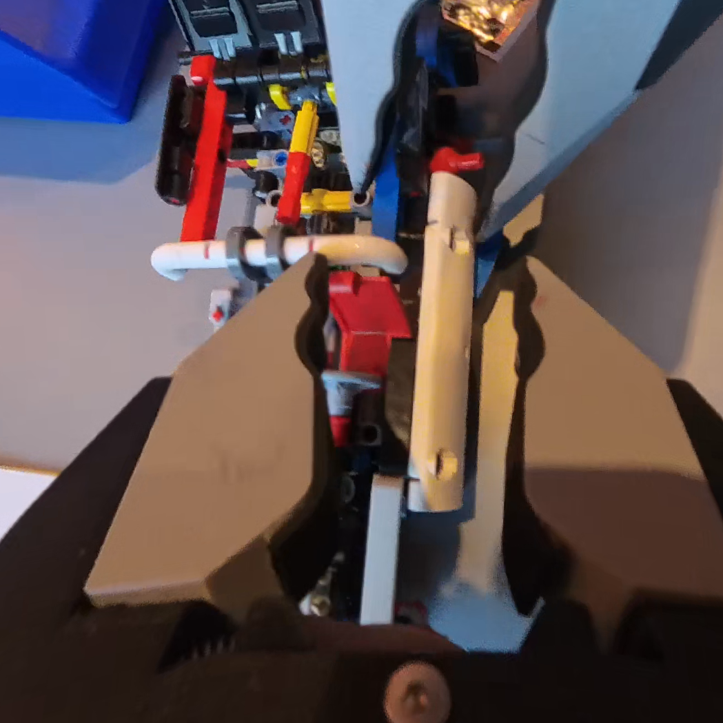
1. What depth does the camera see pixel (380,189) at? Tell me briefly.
16.4 centimeters.
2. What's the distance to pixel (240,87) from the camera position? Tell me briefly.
It's roughly 18.4 centimeters from the lens.
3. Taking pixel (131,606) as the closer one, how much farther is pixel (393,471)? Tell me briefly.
It's 8.9 centimeters farther away.
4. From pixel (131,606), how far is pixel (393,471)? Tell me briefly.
It comes to 9.6 centimeters.
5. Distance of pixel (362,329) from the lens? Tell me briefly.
Depth: 17.0 centimeters.
